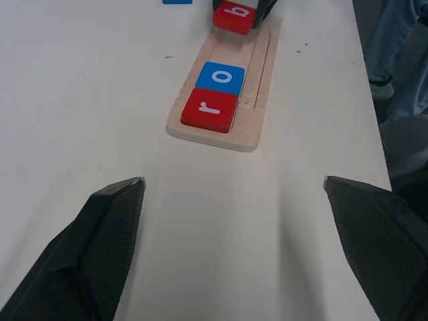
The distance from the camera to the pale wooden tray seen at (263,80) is 0.19 m.
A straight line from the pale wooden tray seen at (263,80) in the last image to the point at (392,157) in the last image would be 0.23 m long.
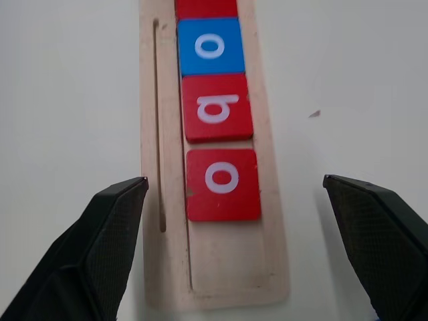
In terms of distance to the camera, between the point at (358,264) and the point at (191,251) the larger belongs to the point at (191,251).
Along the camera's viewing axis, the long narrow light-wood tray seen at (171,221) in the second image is 0.12 m out.
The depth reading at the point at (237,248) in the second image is 0.12 m.
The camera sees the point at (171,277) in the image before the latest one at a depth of 0.12 m.
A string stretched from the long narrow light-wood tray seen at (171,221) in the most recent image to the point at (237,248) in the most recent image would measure 0.03 m.
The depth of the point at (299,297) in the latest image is 0.12 m.
